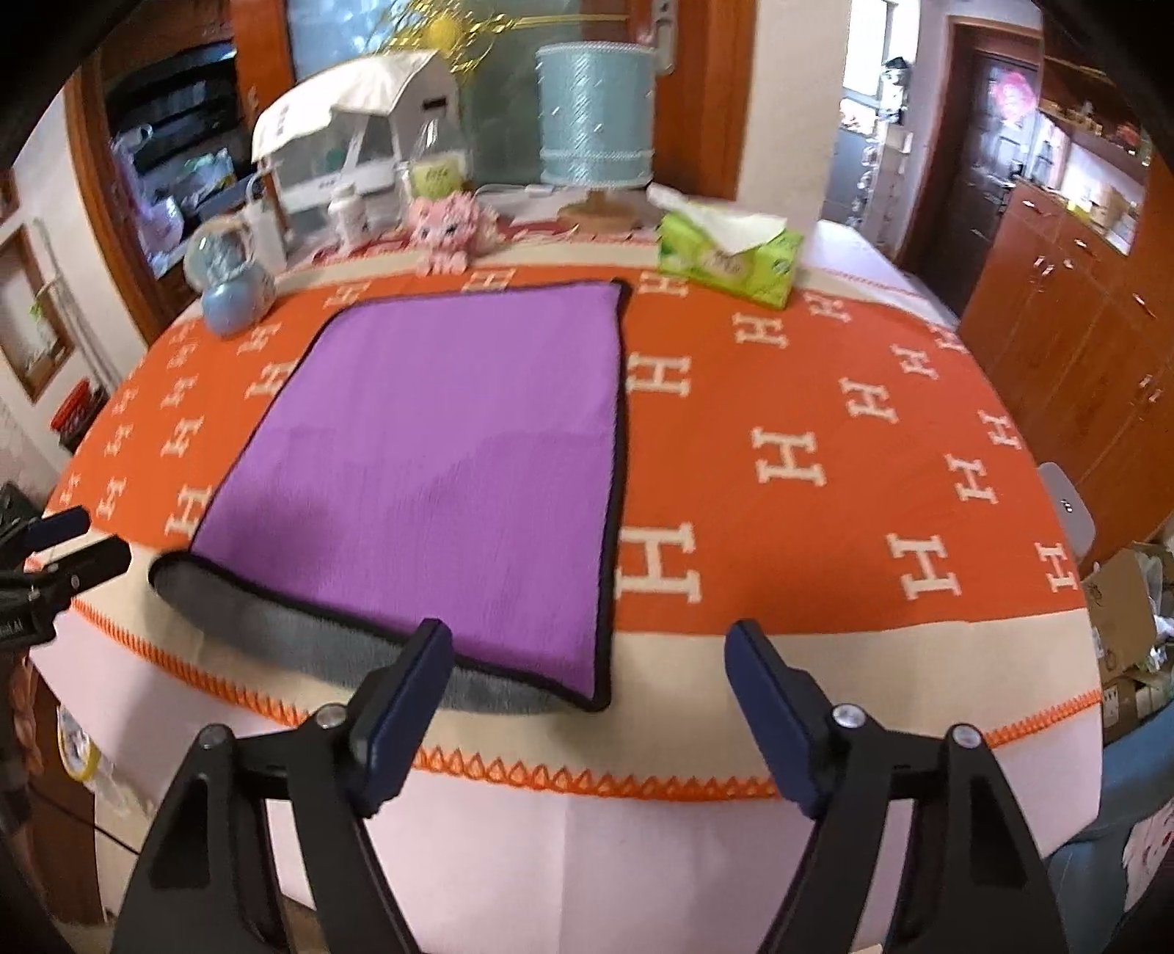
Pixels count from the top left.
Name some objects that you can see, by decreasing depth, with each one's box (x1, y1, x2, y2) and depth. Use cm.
- pink plush toy: [408, 192, 497, 275], 39.2 cm
- clear plastic bottle: [408, 98, 470, 199], 38.6 cm
- green tissue box: [658, 212, 803, 308], 34.8 cm
- purple cloth: [192, 283, 621, 699], 26.3 cm
- orange tablecloth: [54, 264, 1099, 800], 25.9 cm

